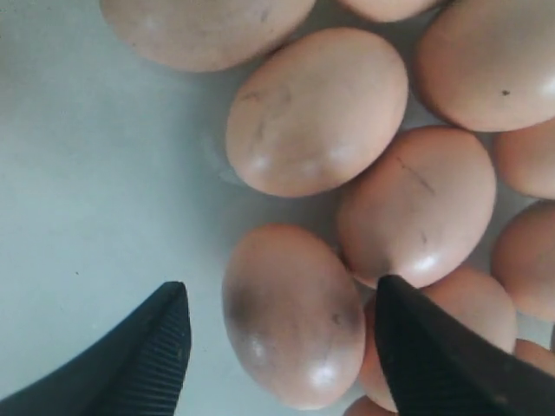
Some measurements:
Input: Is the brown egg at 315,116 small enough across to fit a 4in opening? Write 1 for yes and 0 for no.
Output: 1
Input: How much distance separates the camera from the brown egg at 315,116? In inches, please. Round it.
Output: 4in
